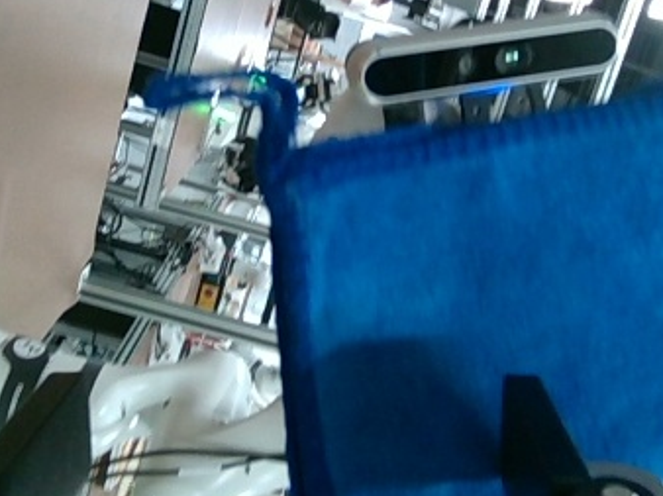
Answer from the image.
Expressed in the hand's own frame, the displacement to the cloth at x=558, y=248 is 5.5 centimetres to the right, 3.9 centimetres up and 0.1 centimetres back.
